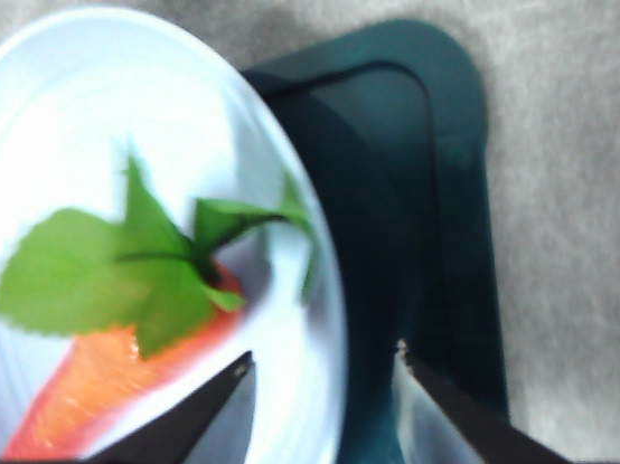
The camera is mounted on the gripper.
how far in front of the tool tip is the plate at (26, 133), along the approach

The plate at (26, 133) is 9.1cm ahead.

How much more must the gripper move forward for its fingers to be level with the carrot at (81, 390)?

Still 2.9cm.

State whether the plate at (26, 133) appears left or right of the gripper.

My answer: left.

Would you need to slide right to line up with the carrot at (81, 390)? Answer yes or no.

No

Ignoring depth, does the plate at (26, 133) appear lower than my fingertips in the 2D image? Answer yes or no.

No.

